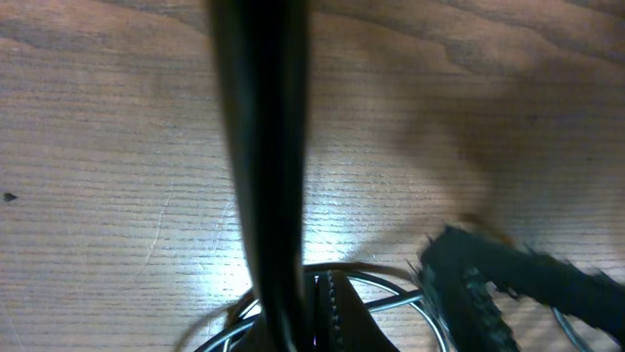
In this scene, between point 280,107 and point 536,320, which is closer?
point 280,107

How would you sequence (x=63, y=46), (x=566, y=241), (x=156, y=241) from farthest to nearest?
(x=566, y=241)
(x=156, y=241)
(x=63, y=46)

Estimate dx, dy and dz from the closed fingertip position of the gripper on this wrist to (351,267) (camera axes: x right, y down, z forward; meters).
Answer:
(0.019, 0.012, 0.063)

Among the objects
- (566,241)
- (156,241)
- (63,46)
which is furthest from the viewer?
(566,241)

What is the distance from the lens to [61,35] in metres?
0.12

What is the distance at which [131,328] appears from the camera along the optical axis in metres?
0.15

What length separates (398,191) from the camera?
150 millimetres

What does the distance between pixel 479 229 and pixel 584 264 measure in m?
0.07

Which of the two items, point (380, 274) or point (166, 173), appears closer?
point (166, 173)

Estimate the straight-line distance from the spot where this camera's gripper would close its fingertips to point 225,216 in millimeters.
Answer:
65

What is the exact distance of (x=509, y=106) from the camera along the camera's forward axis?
144 mm

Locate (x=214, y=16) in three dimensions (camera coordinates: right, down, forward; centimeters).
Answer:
(-3.9, -6.2, 12.1)

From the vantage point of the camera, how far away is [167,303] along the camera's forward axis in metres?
0.15

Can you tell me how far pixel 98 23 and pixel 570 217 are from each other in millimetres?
234

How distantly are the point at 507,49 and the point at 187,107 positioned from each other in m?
0.14

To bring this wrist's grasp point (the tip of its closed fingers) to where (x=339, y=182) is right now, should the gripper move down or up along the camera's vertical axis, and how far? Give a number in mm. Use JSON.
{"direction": "up", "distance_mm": 31}

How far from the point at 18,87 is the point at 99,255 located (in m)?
0.07

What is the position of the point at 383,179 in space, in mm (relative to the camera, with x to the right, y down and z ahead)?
(32, 1, 147)

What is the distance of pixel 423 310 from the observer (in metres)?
0.17

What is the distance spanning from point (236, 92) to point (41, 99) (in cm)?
7.6

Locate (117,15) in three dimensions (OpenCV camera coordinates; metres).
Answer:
(-0.074, -0.061, 0.118)

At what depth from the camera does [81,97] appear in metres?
0.12

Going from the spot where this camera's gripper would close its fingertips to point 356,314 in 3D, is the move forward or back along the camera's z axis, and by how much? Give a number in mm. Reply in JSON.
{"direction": "back", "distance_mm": 29}

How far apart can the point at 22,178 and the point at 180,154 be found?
0.213 ft

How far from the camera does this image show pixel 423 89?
138 mm

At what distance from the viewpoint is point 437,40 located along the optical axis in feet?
0.43
